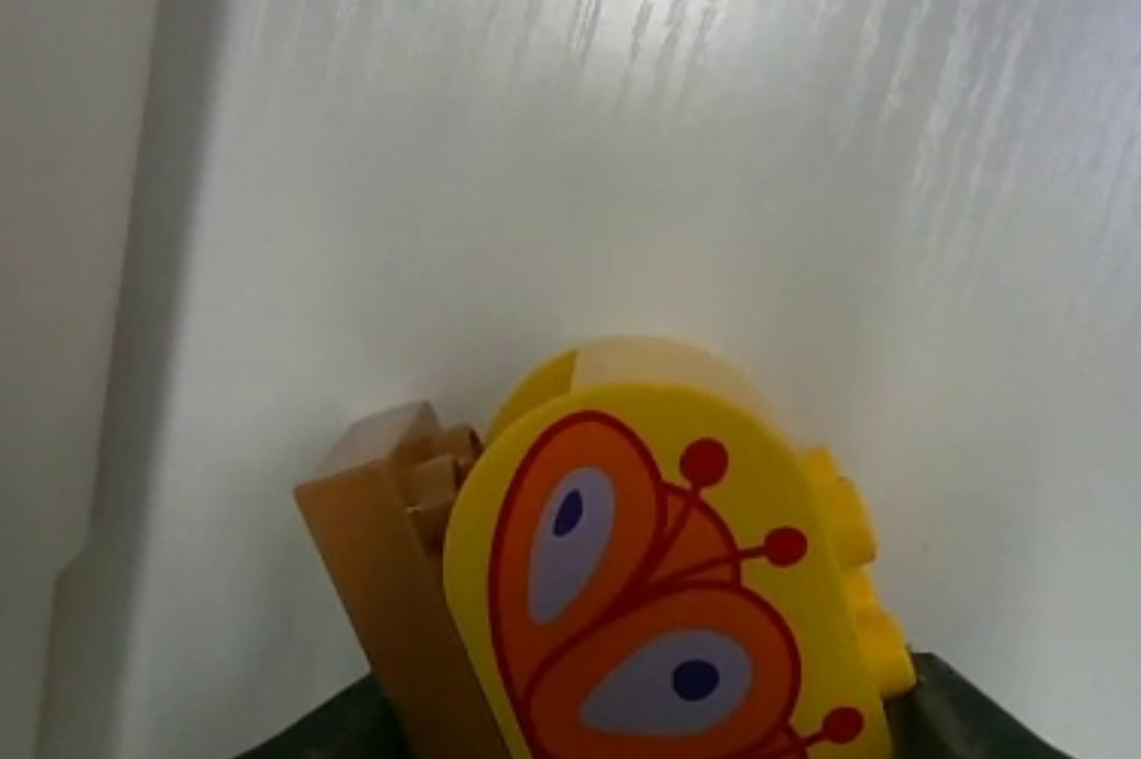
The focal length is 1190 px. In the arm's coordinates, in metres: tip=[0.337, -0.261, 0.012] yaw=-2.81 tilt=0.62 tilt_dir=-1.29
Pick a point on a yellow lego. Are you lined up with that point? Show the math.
Yellow lego: pixel (666, 681)
Going straight down, the gripper lands at: (668, 677)
Error right in the picture ≈ 0.000 m
Error up in the picture ≈ 0.012 m
Picture right, in the arm's axes = (cos(yaw), sin(yaw)) = (cos(-2.81), sin(-2.81)) = (-0.946, -0.326)
Picture up, in the arm's axes = (-sin(yaw), cos(yaw)) = (0.326, -0.946)
Move = error right × picture right + error up × picture up = 0.000 × (-0.946, -0.326) + 0.012 × (0.326, -0.946) = (0.004, -0.011) m
Goal = tip + move = (0.337, -0.261) + (0.004, -0.011) = (0.341, -0.272) m
Length of the move = √(0.004² + (-0.011)²) = 0.012 m
Lined up (within 0.02 m)? 0.012 < 0.02, so yes
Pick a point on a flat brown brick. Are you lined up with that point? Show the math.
Flat brown brick: pixel (392, 529)
Going straight down, the gripper lands at: (668, 677)
Error right in the picture ≈ -0.026 m
Error up in the picture ≈ 0.027 m
Picture right, in the arm's axes = (cos(yaw), sin(yaw)) = (cos(-2.81), sin(-2.81)) = (-0.946, -0.326)
Picture up, in the arm's axes = (-sin(yaw), cos(yaw)) = (0.326, -0.946)
Move = error right × picture right + error up × picture up = -0.026 × (-0.946, -0.326) + 0.027 × (0.326, -0.946) = (0.033, -0.017) m
Goal = tip + move = (0.337, -0.261) + (0.033, -0.017) = (0.370, -0.278) m
Length of the move = √(0.033² + (-0.017)²) = 0.037 m
Lined up (within 0.02 m)? 0.037 ≥ 0.02, so no
